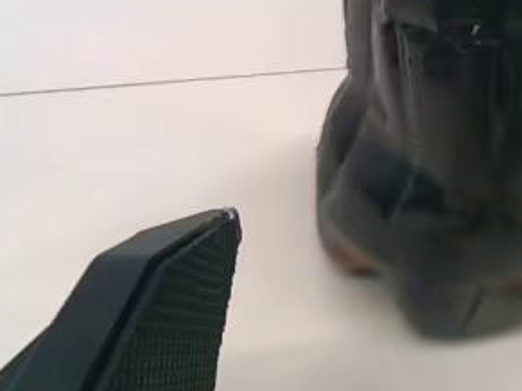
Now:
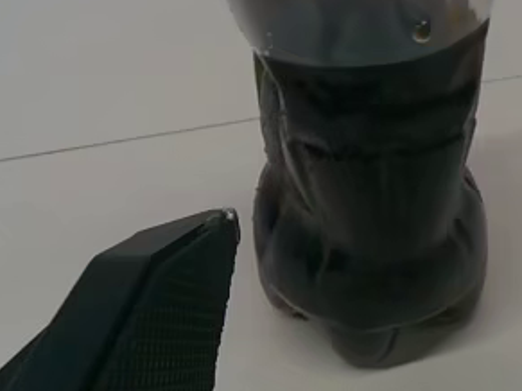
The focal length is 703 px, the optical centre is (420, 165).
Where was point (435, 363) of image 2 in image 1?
[519, 339]
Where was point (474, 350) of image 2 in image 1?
out of view
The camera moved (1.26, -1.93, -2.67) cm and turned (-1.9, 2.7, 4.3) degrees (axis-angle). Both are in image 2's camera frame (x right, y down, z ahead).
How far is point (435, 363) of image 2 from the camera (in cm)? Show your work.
Same point in image 1: (519, 339)
Lens distortion: small
Corrected for the turn = (519, 339) rotated by (1.9, -2.7, -4.3) degrees = (497, 307)
Parallax in x = 497 − 435 = 62 px
Pixels from centre = 497 − 420 = 77 px
Depth = (focal length × move right − pixels from centre × move ahead) / parallax = (703 × 1.26 − 77 × (-2.67)) / 62 = (885.78 − (-205.59)) / 62 = 1091.37 / 62 = 17.6 cm
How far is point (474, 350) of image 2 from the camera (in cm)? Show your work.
Same point in image 1: out of view, so can't triangulate
Depth by eye ≈ 17.7 cm
